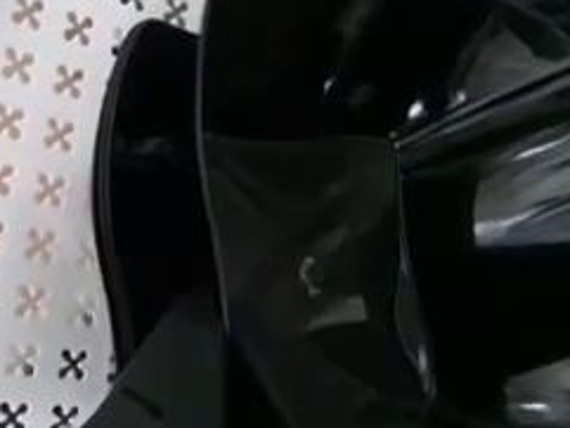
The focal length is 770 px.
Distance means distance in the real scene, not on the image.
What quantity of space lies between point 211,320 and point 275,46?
0.071 meters

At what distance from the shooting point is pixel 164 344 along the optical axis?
0.288ft

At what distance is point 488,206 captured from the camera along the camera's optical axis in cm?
16.0

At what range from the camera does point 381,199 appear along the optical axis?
0.525ft

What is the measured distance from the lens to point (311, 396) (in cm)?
7.7

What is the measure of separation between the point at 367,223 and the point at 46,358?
69mm

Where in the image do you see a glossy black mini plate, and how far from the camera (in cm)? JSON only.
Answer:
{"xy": [415, 237], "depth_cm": 16.1}

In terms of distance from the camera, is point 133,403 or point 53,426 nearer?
point 133,403

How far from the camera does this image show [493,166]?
0.160 meters

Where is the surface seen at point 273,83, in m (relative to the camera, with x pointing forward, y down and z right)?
(0.150, -0.025, -0.003)

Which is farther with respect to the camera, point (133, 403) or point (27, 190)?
point (27, 190)

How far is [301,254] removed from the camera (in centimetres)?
14.3

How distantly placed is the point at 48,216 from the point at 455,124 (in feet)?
0.275

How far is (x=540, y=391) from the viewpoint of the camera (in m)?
0.152

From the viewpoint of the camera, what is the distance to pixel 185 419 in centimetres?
7.0

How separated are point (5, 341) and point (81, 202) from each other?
3.1 centimetres

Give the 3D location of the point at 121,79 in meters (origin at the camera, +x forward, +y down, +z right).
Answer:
(0.149, -0.027, -0.033)
